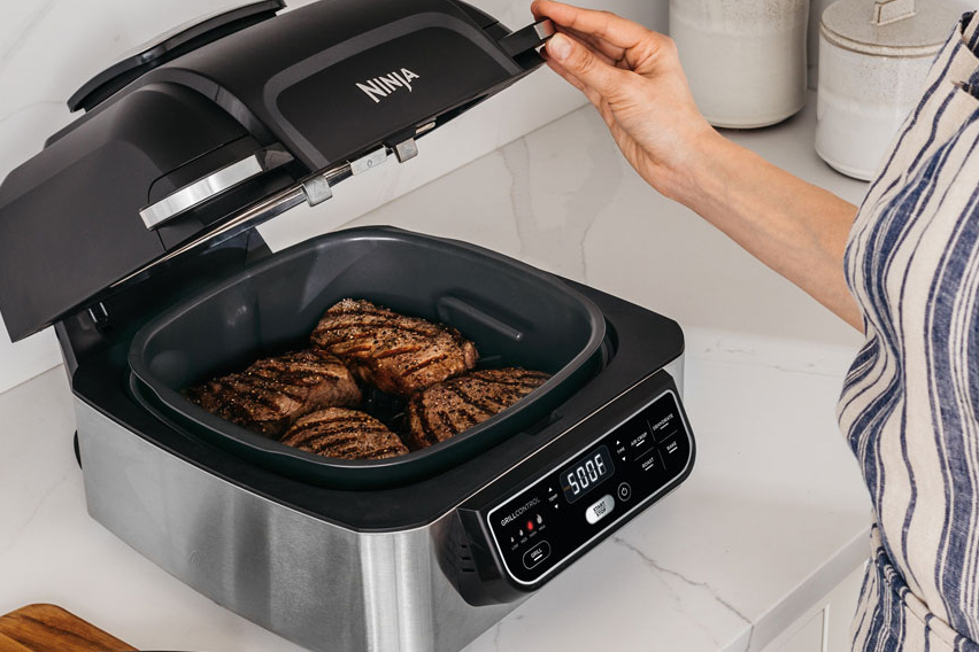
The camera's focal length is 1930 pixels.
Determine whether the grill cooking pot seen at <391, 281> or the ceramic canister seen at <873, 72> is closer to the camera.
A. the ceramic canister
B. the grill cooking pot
B

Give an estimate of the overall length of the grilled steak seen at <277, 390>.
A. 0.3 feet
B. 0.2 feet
A

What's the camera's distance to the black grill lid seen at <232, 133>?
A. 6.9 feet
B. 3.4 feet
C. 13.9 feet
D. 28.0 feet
B

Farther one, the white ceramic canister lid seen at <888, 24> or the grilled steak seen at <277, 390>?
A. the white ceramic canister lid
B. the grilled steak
A

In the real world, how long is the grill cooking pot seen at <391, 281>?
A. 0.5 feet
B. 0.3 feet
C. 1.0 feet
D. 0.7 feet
C

